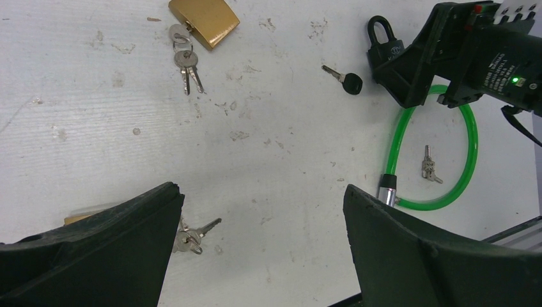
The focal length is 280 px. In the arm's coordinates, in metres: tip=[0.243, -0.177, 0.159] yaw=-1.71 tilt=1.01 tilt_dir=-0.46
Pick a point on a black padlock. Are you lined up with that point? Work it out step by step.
Black padlock: at (383, 41)
Spot straight below the gripper: (202, 179)
Offset right in the picture ≈ 0.253 m
Offset up in the picture ≈ 0.193 m
Picture right, in the arm's axes = (cos(yaw), sin(yaw)) = (cos(-1.71), sin(-1.71)) = (-0.139, -0.990)
Picture up, in the arm's axes = (-sin(yaw), cos(yaw)) = (0.990, -0.139)
Move = offset right × picture right + offset up × picture up = 0.253 × (-0.139, -0.990) + 0.193 × (0.990, -0.139) = (0.156, -0.277) m
New position = tip + move = (0.243, -0.177) + (0.156, -0.277) = (0.399, -0.454) m
Length of the move = √(0.156² + (-0.277)²) = 0.318 m
Lined up (within 0.02 m)? 0.318 ≥ 0.02, so no
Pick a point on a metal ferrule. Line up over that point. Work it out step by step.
Metal ferrule: at (387, 195)
Spot straight below the gripper: (202, 179)
Offset right in the picture ≈ 0.245 m
Offset up in the picture ≈ -0.024 m
Picture right, in the arm's axes = (cos(yaw), sin(yaw)) = (cos(-1.71), sin(-1.71)) = (-0.139, -0.990)
Picture up, in the arm's axes = (-sin(yaw), cos(yaw)) = (0.990, -0.139)
Move = offset right × picture right + offset up × picture up = 0.245 × (-0.139, -0.990) + (-0.024) × (0.990, -0.139) = (-0.058, -0.239) m
New position = tip + move = (0.243, -0.177) + (-0.058, -0.239) = (0.185, -0.416) m
Length of the move = √((-0.058)² + (-0.239)²) = 0.246 m
Lined up before the move (within 0.02 m)? 0.246 ≥ 0.02, so no
